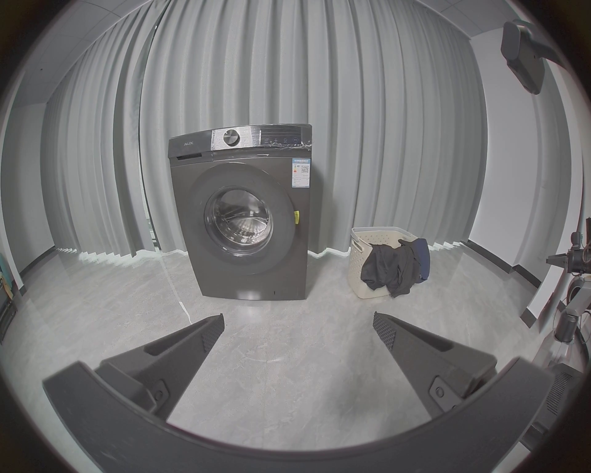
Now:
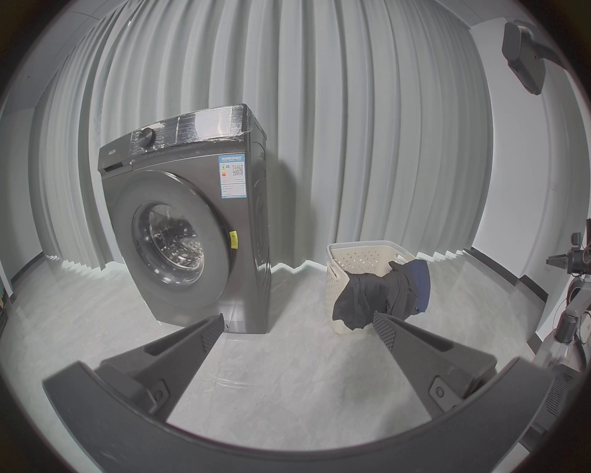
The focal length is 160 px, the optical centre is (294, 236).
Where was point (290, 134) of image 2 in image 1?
[319, 140]
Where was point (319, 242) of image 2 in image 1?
[339, 230]
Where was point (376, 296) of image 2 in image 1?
[391, 261]
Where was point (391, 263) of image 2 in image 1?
[399, 241]
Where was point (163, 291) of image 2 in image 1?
[223, 263]
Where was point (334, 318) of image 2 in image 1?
[362, 278]
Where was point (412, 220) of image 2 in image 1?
[415, 214]
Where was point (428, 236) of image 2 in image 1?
[429, 228]
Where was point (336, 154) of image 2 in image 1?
[355, 158]
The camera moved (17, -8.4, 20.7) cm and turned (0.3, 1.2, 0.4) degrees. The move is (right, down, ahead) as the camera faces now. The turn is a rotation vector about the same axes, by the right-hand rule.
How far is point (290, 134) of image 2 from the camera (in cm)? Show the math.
In image 1: (319, 140)
Lens distortion: too large to triangulate
Depth ≈ 80.2 cm
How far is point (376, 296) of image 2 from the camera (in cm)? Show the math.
In image 1: (391, 261)
Lens distortion: too large to triangulate
Depth ≈ 49.0 cm
